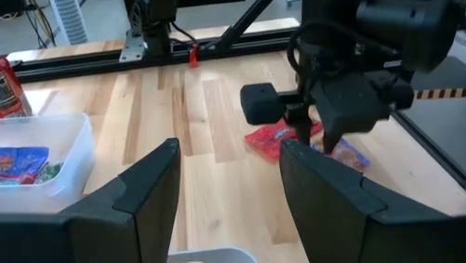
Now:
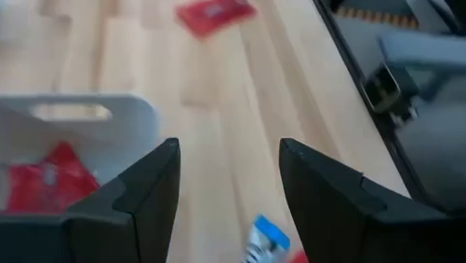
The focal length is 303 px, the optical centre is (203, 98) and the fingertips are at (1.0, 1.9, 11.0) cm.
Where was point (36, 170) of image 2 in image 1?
out of view
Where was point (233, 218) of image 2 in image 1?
out of view
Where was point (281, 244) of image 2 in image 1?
out of view
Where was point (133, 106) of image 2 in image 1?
[227, 255]
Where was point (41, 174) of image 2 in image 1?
out of view
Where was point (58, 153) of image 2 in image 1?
out of view
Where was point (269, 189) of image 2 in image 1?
out of view
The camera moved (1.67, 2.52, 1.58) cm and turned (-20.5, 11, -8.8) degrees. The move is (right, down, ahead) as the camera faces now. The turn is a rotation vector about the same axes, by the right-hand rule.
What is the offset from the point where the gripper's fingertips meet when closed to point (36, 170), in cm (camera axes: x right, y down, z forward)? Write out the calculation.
In image 1: out of view, so can't triangulate
Depth ≈ 25.0 cm
Right of the camera = (x - centre x) · depth / focal length = (36 - 203) · 25.0 / 303 = -13.8 cm
Down from the camera = (y - centre y) · depth / focal length = (170 - 98) · 25.0 / 303 = 5.9 cm
Offset = (right, down, depth) - fingertips = (-13.8, 5.9, 25.0) - (1.0, 1.9, 11.0) = (-14.8, 4.0, 14.0) cm
Is that point where the fingertips would close? no
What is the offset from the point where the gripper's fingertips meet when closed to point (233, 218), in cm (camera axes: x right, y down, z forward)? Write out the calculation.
In image 1: out of view, so can't triangulate
Depth ≈ 27.2 cm
Right of the camera = (x - centre x) · depth / focal length = (233 - 203) · 27.2 / 303 = 2.7 cm
Down from the camera = (y - centre y) · depth / focal length = (218 - 98) · 27.2 / 303 = 10.8 cm
Offset = (right, down, depth) - fingertips = (2.7, 10.8, 27.2) - (1.0, 1.9, 11.0) = (1.7, 8.9, 16.2) cm
Is that point where the fingertips would close? no
